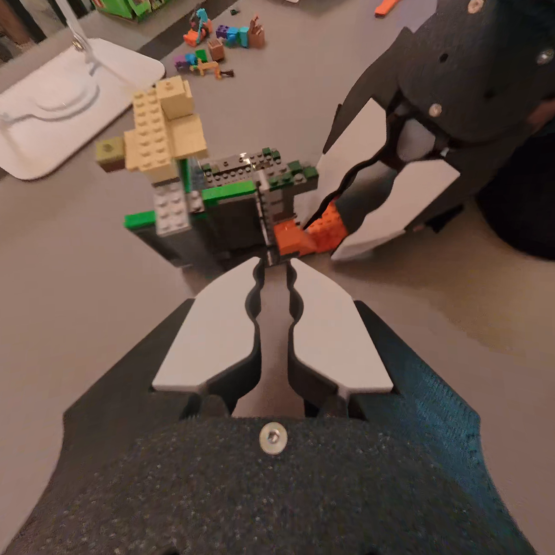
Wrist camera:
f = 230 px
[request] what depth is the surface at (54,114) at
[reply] 0.278 metres.
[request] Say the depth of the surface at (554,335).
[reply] 0.173 metres.
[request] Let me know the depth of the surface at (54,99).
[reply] 0.282 metres.
